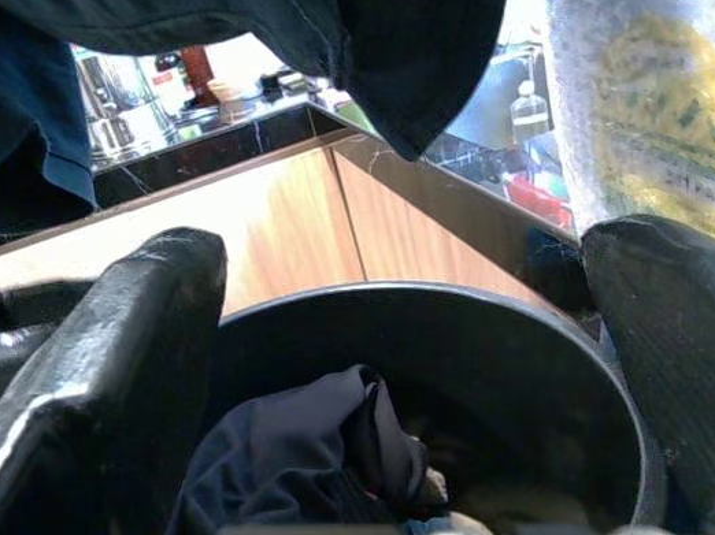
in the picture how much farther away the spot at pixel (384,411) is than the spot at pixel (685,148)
Roughly 21.5 centimetres.
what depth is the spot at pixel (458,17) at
Roughly 21.1 centimetres.
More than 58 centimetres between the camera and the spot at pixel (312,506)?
No.
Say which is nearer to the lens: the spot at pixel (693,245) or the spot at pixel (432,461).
The spot at pixel (693,245).
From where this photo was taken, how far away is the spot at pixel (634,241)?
Roughly 8.7 centimetres.
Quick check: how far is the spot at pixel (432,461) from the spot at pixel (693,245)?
Roughly 43.0 centimetres.
